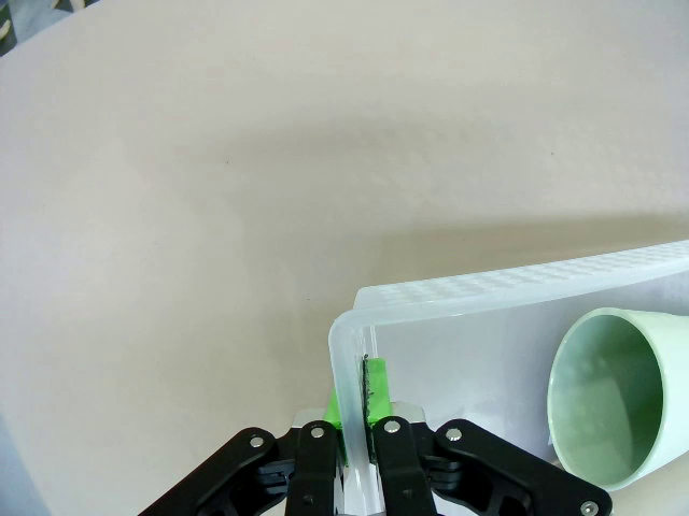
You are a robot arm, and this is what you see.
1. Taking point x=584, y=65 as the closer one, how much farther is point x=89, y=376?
7.0 centimetres
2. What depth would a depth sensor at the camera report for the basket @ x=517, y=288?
11.1 centimetres
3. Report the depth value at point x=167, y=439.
24.6 centimetres
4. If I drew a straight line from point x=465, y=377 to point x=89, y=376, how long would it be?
26.4 centimetres
